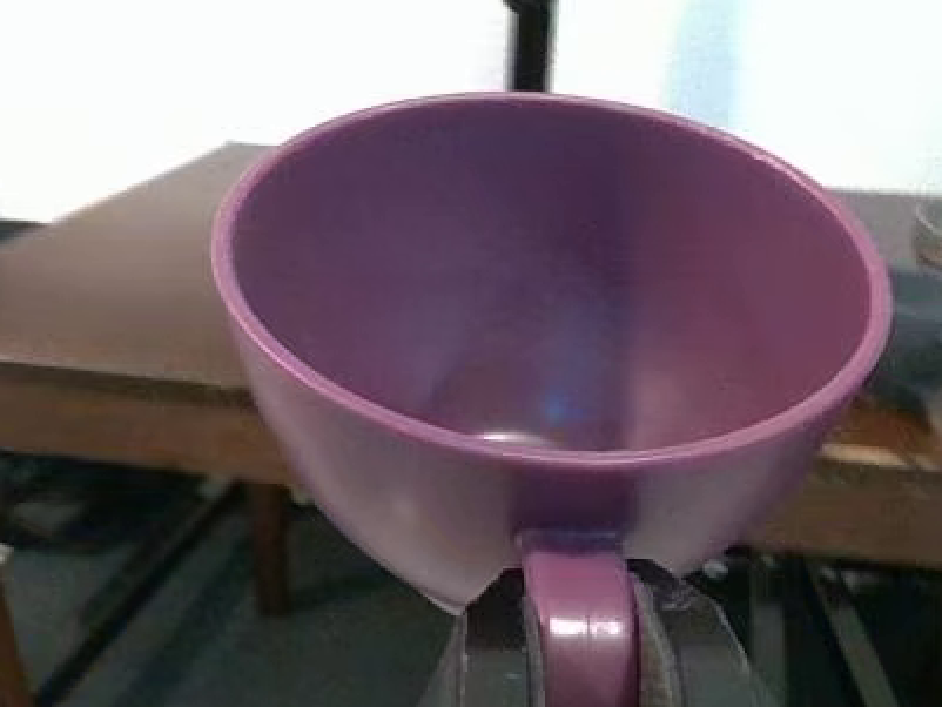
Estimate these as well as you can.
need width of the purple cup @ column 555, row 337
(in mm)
79 millimetres.

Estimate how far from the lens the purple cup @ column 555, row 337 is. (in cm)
17.8 centimetres.

